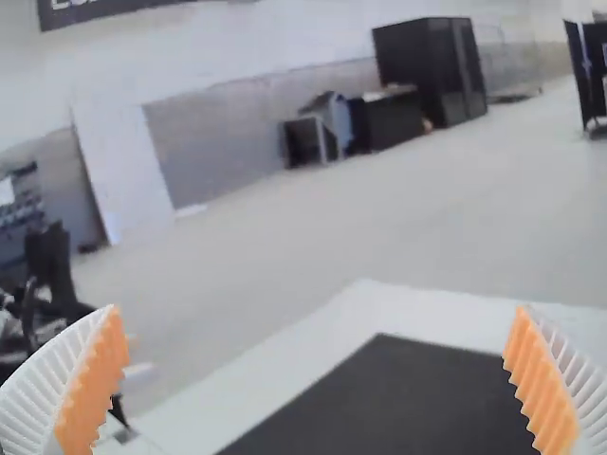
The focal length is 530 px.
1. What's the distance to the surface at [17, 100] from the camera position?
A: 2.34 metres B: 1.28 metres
A
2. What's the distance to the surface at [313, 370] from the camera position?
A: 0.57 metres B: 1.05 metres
B
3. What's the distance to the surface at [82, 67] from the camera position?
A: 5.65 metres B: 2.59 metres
B
